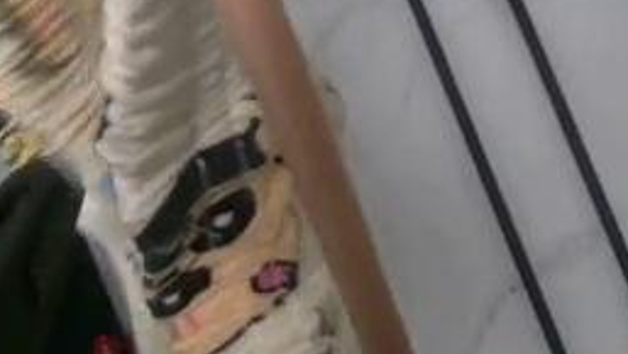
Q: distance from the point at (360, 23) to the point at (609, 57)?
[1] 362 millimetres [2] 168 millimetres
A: [1]
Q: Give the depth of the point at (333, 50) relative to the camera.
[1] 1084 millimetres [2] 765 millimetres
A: [1]
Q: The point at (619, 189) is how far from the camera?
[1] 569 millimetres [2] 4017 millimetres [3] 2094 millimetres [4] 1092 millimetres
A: [4]
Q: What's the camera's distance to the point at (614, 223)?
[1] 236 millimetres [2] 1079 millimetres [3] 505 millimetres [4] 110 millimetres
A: [2]
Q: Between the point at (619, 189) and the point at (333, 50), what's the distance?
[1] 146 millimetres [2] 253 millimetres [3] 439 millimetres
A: [3]
